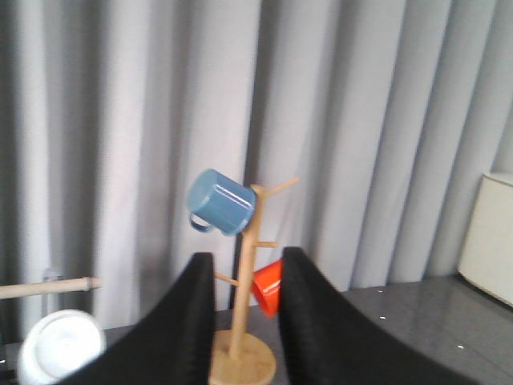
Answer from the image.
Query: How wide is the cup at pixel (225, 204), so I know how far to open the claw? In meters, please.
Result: Probably around 0.093 m.
